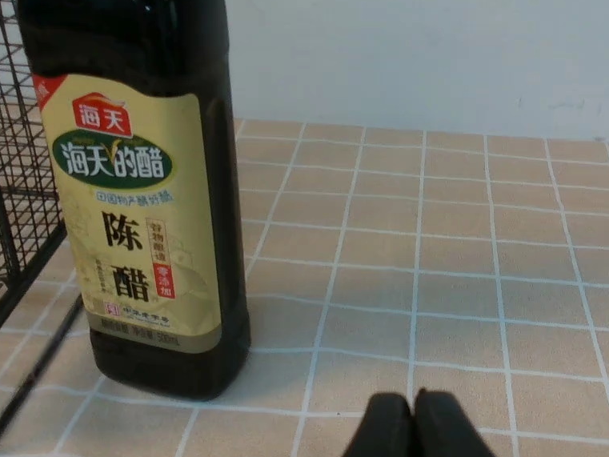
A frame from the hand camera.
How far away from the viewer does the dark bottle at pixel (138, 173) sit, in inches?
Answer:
The depth is 10in.
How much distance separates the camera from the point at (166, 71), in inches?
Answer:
About 9in from the camera.
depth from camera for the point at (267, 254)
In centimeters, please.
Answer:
Close to 44cm.
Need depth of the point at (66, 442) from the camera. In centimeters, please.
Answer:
The point at (66, 442) sits about 31cm away.
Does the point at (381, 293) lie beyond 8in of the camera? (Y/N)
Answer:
Y.
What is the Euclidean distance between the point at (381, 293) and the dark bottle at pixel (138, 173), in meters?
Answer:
Best guess: 0.19m.
